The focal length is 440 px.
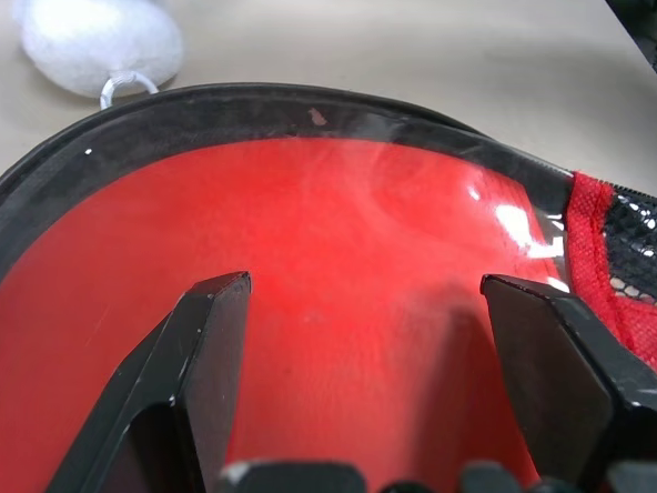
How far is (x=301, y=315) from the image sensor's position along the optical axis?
0.364 ft

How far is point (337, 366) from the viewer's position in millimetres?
102

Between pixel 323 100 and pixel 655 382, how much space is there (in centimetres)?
12.5

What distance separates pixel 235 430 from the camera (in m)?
0.093

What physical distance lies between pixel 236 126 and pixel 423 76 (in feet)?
0.374

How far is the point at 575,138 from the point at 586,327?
0.158 m

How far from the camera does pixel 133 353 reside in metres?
0.067

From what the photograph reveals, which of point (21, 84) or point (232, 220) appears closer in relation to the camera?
point (232, 220)

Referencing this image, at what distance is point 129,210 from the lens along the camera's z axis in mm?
130

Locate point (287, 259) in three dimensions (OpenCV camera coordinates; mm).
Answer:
(-11, 4, 123)

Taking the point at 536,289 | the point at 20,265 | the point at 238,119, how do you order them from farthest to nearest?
the point at 238,119 > the point at 20,265 > the point at 536,289

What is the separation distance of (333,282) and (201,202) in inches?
1.93

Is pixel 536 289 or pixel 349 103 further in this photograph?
pixel 349 103

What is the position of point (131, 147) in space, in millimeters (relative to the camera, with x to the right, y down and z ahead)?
(-63, -32, 140)

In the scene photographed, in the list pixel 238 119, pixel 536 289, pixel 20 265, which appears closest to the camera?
pixel 536 289

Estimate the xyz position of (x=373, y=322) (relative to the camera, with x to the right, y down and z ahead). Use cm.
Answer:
(1.1, 1.9, 11.1)

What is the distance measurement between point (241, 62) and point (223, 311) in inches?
6.45

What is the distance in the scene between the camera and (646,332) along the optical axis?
0.111 metres

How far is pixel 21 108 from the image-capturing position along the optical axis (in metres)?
0.178

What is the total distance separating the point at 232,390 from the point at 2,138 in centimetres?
15.2

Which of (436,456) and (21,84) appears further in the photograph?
(21,84)

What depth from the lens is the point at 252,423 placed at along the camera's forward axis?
0.094m

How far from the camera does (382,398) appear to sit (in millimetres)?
98
